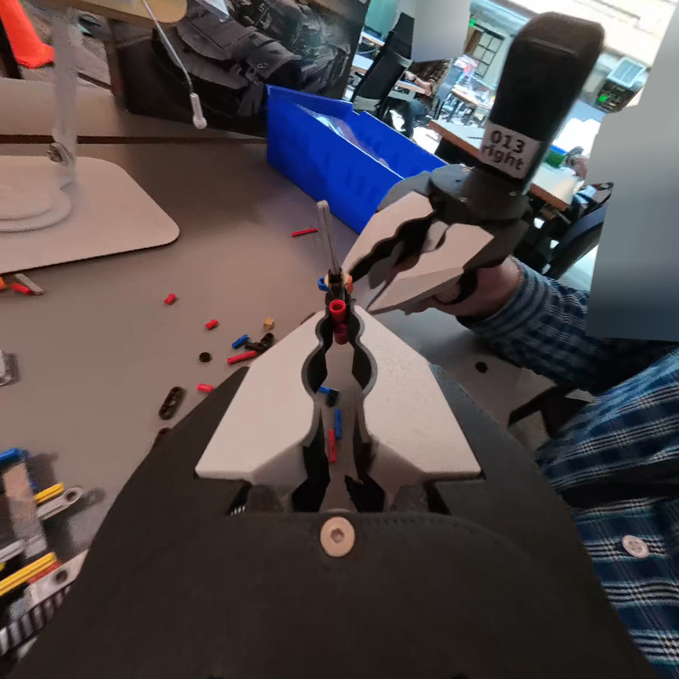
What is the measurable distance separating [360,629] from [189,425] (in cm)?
5.7

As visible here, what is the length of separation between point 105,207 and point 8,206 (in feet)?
0.222

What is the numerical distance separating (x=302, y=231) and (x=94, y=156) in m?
0.257

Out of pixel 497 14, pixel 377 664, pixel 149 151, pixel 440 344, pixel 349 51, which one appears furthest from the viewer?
pixel 497 14

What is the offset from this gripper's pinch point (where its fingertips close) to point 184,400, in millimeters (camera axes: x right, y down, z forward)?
(-108, 58, 46)

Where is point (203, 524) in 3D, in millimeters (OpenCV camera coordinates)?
(-26, 35, 54)

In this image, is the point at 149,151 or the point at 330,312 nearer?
the point at 330,312

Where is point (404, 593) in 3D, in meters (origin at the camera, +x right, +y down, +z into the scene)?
(0.010, 0.038, 0.043)

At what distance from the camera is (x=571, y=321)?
31.1cm

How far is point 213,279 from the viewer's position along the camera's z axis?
0.280 metres

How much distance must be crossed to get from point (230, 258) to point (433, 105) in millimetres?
4518

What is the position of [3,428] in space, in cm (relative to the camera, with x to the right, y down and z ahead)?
(-18.4, 4.9, 15.6)

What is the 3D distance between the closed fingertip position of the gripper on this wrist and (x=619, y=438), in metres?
0.221

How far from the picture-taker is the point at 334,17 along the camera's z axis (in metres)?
0.476

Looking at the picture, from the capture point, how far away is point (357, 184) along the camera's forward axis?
39.5 cm

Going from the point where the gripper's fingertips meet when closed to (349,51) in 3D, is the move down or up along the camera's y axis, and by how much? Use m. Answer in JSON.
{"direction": "up", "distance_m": 0.518}

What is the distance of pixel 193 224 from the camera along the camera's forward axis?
0.323 meters

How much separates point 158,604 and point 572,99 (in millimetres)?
257

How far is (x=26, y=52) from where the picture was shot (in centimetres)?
189.0

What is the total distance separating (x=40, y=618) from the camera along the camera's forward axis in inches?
4.38

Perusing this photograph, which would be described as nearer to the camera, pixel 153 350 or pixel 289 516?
pixel 289 516

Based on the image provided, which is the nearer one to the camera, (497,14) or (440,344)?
(440,344)

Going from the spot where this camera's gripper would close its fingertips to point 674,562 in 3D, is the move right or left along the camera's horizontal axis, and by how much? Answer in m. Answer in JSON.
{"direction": "right", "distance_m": 0.177}

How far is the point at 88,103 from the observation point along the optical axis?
16.22 inches

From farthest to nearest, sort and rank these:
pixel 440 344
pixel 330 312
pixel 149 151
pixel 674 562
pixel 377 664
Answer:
pixel 149 151 → pixel 440 344 → pixel 674 562 → pixel 330 312 → pixel 377 664

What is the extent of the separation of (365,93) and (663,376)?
2510 mm

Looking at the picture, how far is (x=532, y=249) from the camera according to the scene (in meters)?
1.699
